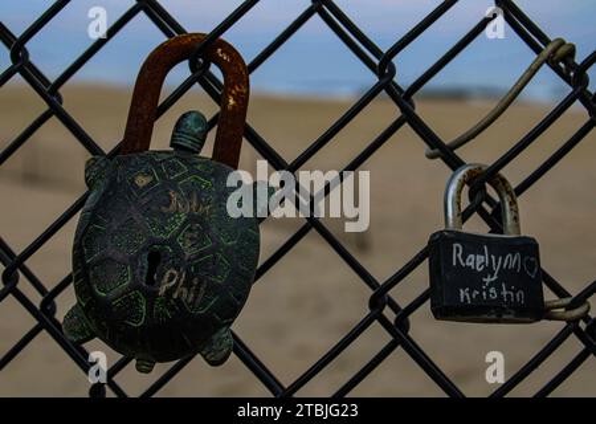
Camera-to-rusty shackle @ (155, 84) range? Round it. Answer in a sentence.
The z-distance from the camera to the rusty shackle @ (155, 84) is 18 inches.
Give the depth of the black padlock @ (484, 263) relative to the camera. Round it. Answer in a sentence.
The camera depth at the black padlock @ (484, 263) is 18 inches.
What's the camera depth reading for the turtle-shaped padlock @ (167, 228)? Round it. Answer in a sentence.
The camera depth at the turtle-shaped padlock @ (167, 228) is 17 inches.
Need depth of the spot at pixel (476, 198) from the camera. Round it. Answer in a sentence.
The spot at pixel (476, 198) appears at a camera distance of 20 inches.
